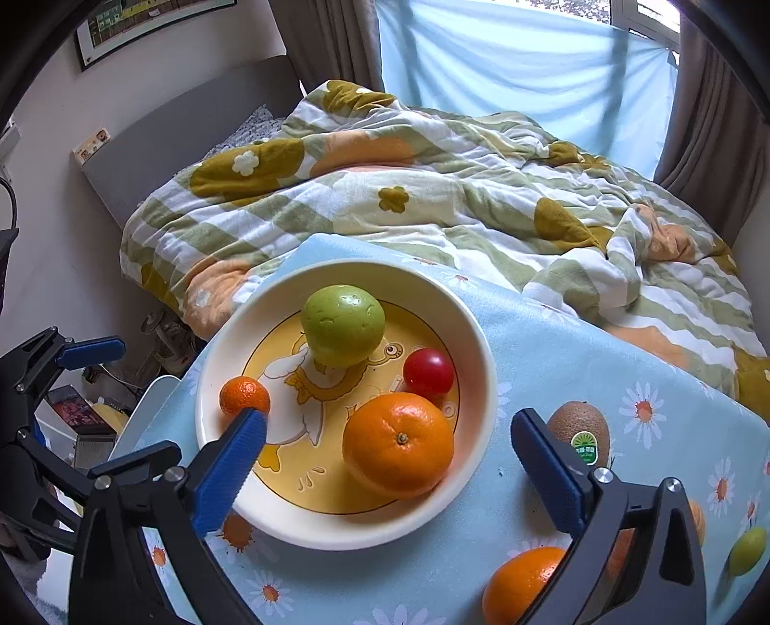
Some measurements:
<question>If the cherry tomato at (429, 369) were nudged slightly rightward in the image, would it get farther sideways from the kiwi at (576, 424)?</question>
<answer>no</answer>
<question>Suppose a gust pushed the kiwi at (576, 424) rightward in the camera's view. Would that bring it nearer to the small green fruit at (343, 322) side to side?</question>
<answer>no</answer>
